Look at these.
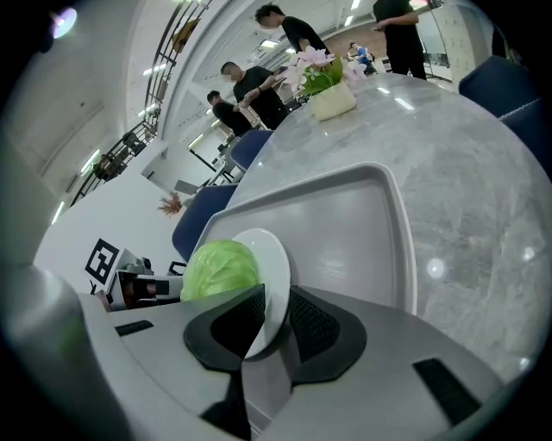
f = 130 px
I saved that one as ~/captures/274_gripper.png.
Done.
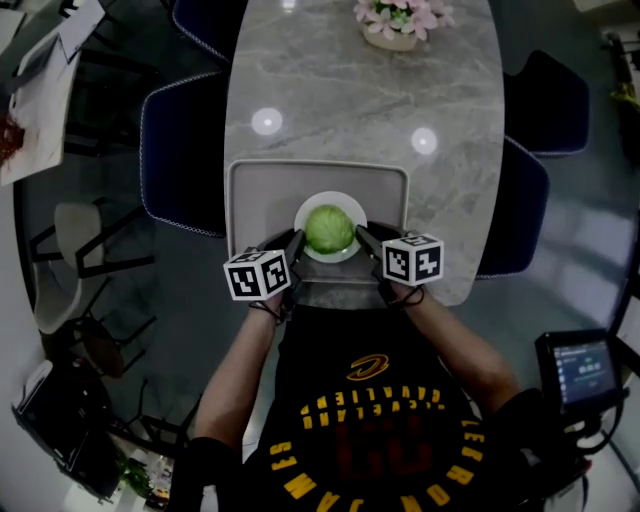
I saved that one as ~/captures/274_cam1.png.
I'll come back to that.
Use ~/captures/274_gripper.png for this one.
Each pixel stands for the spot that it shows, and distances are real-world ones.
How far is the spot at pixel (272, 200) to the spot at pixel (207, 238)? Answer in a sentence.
The distance from the spot at pixel (272, 200) to the spot at pixel (207, 238) is 226 millimetres.
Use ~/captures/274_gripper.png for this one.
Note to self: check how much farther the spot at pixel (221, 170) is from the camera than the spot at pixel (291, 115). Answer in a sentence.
The distance from the camera to the spot at pixel (221, 170) exceeds that to the spot at pixel (291, 115) by 448 millimetres.
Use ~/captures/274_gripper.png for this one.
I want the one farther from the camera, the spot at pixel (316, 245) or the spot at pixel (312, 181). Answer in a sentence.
For the spot at pixel (316, 245) versus the spot at pixel (312, 181), the deeper object is the spot at pixel (312, 181).
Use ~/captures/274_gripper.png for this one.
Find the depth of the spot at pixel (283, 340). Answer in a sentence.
The camera is separated from the spot at pixel (283, 340) by 102 millimetres.
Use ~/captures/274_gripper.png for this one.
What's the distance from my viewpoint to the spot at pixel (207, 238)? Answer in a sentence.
Along the camera's viewing axis, the spot at pixel (207, 238) is 322 millimetres out.
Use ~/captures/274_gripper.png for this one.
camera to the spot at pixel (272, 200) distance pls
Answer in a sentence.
The estimated depth of the spot at pixel (272, 200) from the camera is 205 millimetres.
